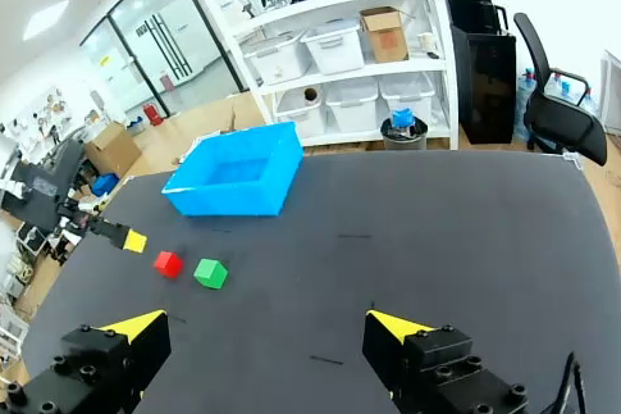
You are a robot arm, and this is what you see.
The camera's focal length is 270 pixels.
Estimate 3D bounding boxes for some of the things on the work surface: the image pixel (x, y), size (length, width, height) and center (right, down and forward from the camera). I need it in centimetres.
green cube: [210, 273], [3.5, 3.4, 2.8], [-13.4, 9.4, 34.7] cm

